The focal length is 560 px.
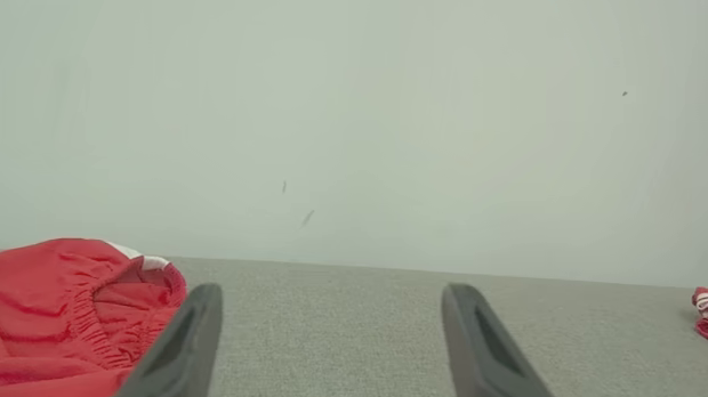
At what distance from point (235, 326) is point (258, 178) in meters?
0.262

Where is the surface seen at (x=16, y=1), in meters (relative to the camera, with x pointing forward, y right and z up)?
(0.515, -0.309, 0.181)

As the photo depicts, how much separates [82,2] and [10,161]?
174 mm

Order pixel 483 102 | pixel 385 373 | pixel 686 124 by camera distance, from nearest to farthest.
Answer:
pixel 385 373 < pixel 483 102 < pixel 686 124

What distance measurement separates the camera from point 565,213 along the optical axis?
719 millimetres

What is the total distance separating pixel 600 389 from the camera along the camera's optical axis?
0.379 metres

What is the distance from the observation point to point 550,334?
0.440m

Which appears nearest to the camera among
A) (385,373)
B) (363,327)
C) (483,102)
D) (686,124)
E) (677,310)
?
(385,373)

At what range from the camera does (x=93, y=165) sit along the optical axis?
1.875 feet

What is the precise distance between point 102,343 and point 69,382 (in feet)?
0.183

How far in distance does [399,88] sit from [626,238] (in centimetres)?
38.5

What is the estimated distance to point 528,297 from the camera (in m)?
0.504

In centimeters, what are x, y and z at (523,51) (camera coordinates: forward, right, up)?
(64.3, 18.6, 15.8)

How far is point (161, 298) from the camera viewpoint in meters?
0.385

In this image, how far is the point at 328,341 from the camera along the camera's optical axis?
1.239 feet

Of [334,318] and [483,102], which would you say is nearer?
[334,318]

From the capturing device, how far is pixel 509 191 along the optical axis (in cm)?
69.0

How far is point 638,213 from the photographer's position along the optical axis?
74.4 centimetres

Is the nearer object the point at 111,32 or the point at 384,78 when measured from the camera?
the point at 111,32

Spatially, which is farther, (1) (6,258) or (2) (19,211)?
(2) (19,211)

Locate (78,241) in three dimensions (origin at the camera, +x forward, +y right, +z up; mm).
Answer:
(401, -205, -31)

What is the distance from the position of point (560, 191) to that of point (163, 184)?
0.475 metres

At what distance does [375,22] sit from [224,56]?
0.157 metres
